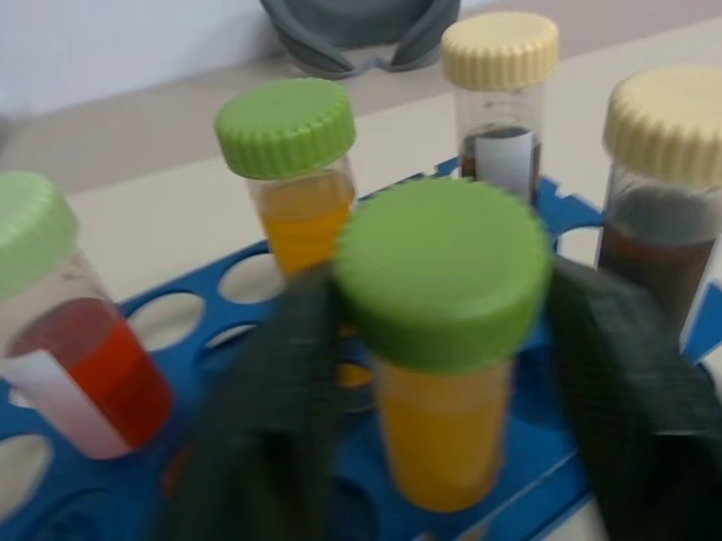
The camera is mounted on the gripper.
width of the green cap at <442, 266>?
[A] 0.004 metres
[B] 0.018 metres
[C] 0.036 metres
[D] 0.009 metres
C
